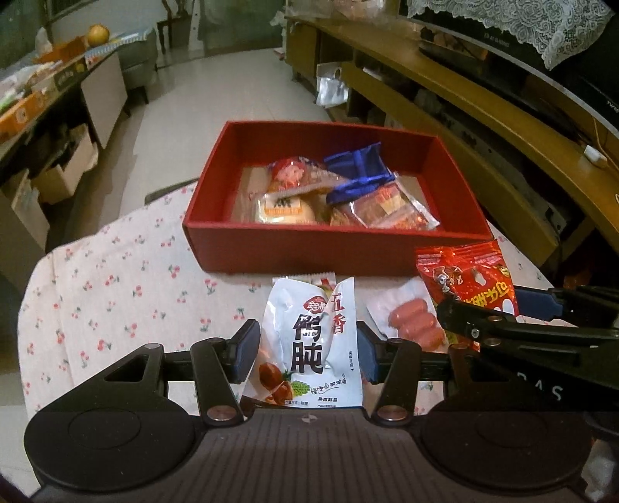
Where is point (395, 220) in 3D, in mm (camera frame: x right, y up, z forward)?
(84, 43, 277)

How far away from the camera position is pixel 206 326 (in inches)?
9.61

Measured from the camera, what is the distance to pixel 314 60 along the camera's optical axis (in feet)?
3.234

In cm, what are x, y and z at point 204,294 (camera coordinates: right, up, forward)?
(-10.1, -3.0, 26.3)

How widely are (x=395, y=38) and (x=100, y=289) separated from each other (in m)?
0.952

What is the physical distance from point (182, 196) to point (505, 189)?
1.458ft

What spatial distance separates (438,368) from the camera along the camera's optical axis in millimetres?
87

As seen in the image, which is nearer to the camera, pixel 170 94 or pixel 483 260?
pixel 483 260

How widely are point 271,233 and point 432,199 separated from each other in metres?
0.243

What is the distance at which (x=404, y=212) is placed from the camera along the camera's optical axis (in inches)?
11.04

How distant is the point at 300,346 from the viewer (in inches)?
5.60

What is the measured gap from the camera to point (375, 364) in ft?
0.347

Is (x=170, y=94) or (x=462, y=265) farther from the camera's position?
(x=170, y=94)

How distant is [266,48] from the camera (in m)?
1.953

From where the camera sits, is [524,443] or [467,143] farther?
[467,143]

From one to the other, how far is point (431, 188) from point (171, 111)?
1296mm

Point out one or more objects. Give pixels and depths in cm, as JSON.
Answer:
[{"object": "red box", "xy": [294, 247], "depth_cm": 24.7}, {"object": "white snack pouch", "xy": [310, 348], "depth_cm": 14.1}, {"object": "cherry-print cloth", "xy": [116, 279], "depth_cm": 26.3}, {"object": "blue packet", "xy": [360, 166], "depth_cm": 32.4}, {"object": "wooden cabinet", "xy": [484, 116], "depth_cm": 31.9}, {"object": "bun packet", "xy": [282, 209], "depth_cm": 27.3}]

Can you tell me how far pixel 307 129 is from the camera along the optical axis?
1.118 feet
